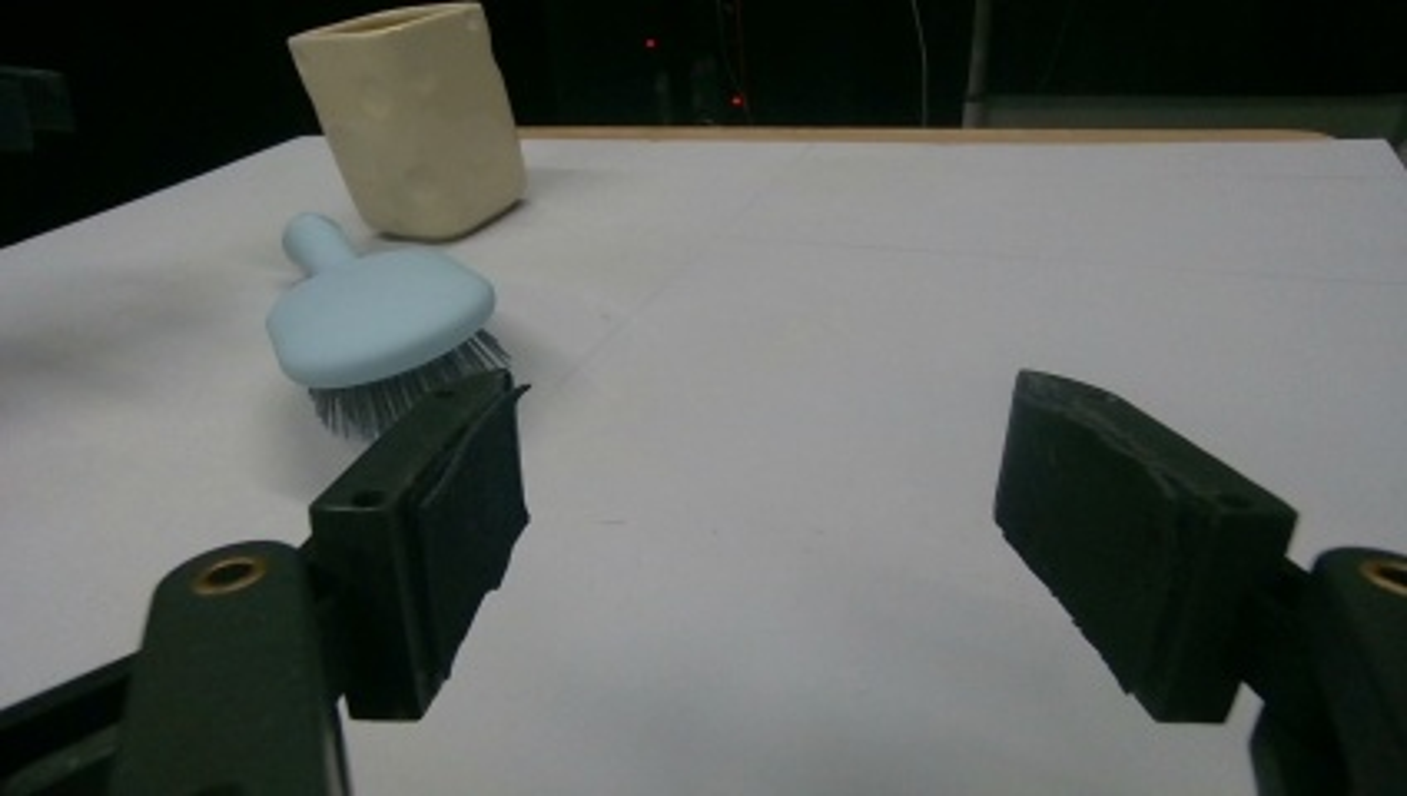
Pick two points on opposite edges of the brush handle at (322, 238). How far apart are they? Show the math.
Real size ≈ 2.8 cm
Endpoints: (289, 258), (341, 227)
Size in pixels = √((341 - 289)² + (258 - 227)²) = 61 px
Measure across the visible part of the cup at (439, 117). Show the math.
Real size ≈ 9.4 cm
Endpoints: (331, 148), (504, 100)
Size in pixels = √((504 - 331)² + (148 - 100)²) = 180 px
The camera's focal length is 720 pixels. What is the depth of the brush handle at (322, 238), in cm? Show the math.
Distance = focal length × real size / size in pixels = 720 × 2.8 / 61 = 33.0 cm
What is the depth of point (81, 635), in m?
0.190
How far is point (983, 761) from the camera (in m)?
0.133
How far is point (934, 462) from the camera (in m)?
0.201
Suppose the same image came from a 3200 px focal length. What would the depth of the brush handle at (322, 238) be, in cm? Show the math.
Distance = focal length × real size / size in pixels = 3200 × 2.8 / 61 = 146.9 cm
